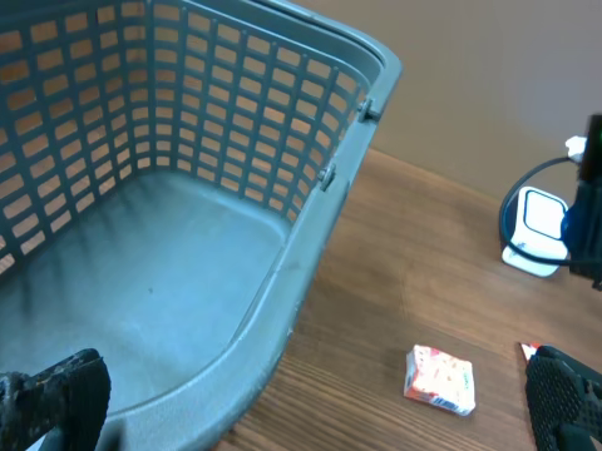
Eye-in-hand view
Is the spot at <236, 183> farther from the camera than the spot at <105, 226>, or is it the other way around? Answer: the spot at <236, 183>
Hey, which is nearer the camera, the spot at <475, 414> or the spot at <576, 257>? Answer: the spot at <576, 257>
Does the spot at <356, 370> lie beyond 80 centimetres of the camera? True or false? Answer: false
What's the depth to the spot at <276, 110> in cm? Roughly is fine. Write numbers in words. Answer: forty-seven centimetres
Measure the straight-line distance from the spot at <276, 110> to the spot at <356, 370>. In cm, please. Roughly is fine. Write numbers in words. Answer: thirty-one centimetres
Checking: how far is the spot at <257, 70> from my camera right now in cm? Roughly is fine. Write numbers in words. Answer: forty-seven centimetres
How distant is the spot at <257, 70> from the spot at <236, 183> in cm? Roughly is fine. Write numbers in words. Answer: sixteen centimetres
